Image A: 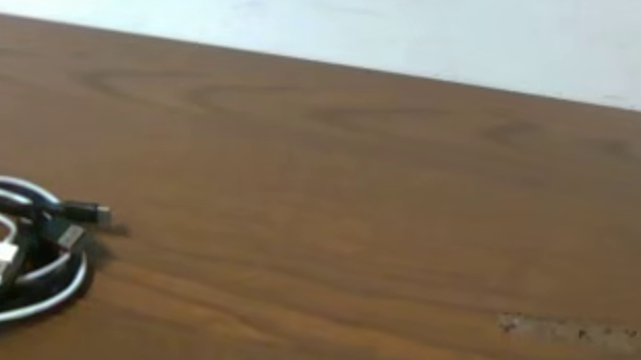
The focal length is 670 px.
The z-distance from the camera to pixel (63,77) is 56.1 centimeters.
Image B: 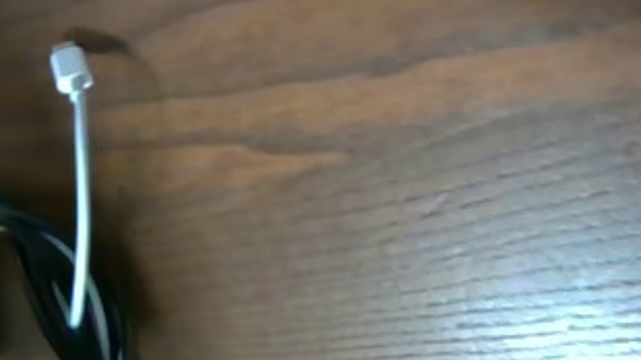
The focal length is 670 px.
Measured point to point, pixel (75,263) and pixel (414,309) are 11.9 centimeters apart.
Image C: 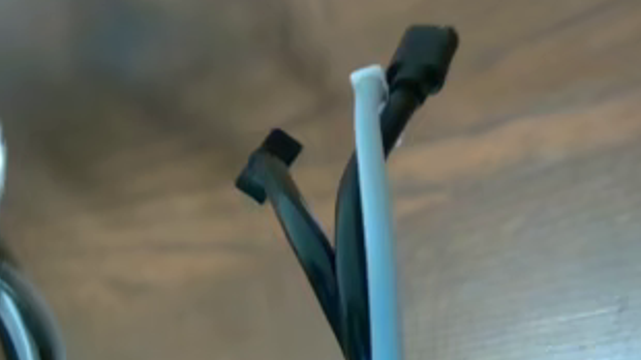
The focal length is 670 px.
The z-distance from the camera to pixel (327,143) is 29.3 centimeters.
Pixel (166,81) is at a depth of 34.3 centimeters.
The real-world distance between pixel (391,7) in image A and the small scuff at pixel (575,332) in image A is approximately 34.0 centimeters.
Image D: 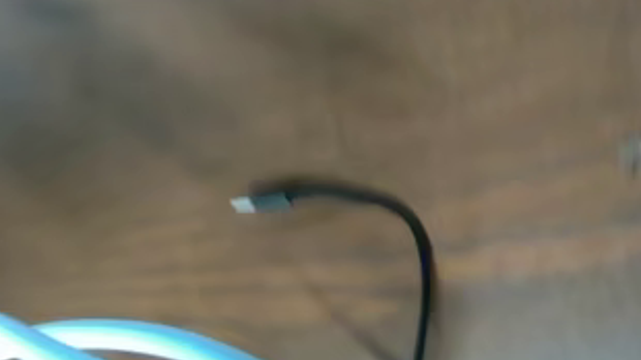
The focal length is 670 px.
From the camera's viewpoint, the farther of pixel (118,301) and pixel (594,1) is pixel (118,301).
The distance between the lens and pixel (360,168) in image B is 19.1 centimeters.
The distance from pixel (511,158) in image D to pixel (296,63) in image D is 13.0 centimeters.
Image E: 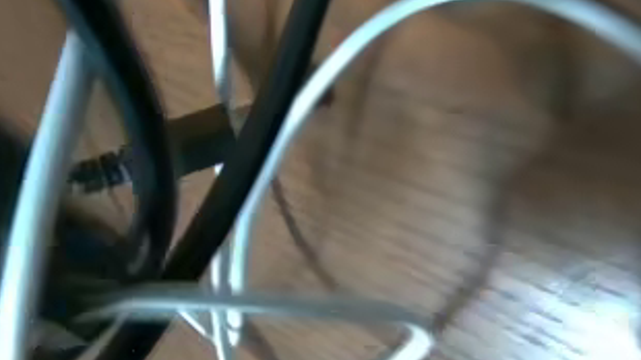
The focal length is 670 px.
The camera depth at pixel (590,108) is 9.6 centimeters.
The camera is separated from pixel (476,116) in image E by 11.0 centimeters.
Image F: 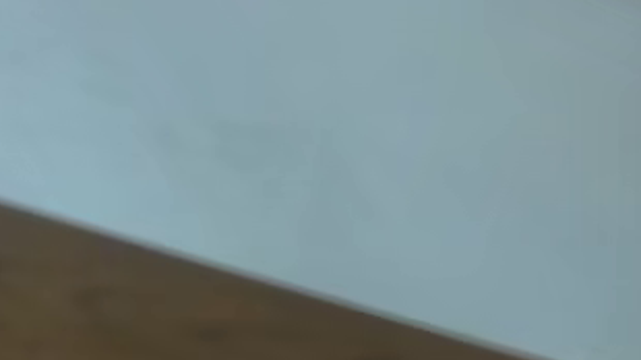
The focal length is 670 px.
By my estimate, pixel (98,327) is 54.4 centimeters from the camera.
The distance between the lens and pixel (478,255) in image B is 17.9 centimeters.
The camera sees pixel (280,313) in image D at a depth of 35.1 centimeters.
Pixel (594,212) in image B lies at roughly 16.1 centimeters from the camera.
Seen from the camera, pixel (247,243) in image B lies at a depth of 21.7 centimeters.
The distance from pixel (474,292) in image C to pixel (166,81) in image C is 18.4 centimeters.
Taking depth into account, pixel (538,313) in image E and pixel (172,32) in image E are 10.4 centimeters apart.
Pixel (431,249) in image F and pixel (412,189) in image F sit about 6.3 centimeters from each other.
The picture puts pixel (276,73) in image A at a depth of 59.0 centimeters.
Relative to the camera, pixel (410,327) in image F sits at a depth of 64.6 centimeters.
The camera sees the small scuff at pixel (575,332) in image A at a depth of 32.8 centimeters.
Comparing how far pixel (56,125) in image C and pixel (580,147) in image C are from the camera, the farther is pixel (56,125) in image C.
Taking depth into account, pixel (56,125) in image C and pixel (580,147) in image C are 28.4 centimeters apart.
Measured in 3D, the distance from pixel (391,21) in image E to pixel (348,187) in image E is 3.4 centimeters.
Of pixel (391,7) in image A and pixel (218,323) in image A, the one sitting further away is pixel (391,7) in image A.
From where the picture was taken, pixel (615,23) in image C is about 22.7 centimeters away.
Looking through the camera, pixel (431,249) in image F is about 62.9 centimeters away.
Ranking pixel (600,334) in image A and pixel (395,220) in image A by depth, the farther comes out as pixel (395,220) in image A.
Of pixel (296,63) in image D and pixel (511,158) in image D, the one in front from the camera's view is pixel (511,158) in image D.
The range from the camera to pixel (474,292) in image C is 25.9 centimeters.
